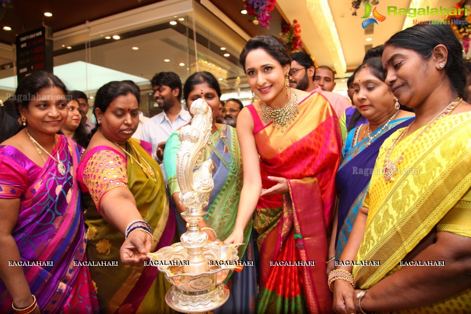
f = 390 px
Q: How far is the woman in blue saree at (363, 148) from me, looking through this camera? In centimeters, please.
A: 138.8 centimeters
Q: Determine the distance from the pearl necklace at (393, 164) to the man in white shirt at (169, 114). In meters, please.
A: 1.711 meters
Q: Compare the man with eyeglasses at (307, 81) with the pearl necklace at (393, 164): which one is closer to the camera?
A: The pearl necklace
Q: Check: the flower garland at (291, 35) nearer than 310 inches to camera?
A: Yes
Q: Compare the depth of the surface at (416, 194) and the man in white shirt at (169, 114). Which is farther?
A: The man in white shirt at (169, 114)
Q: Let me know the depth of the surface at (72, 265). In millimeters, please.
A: 1356 millimeters
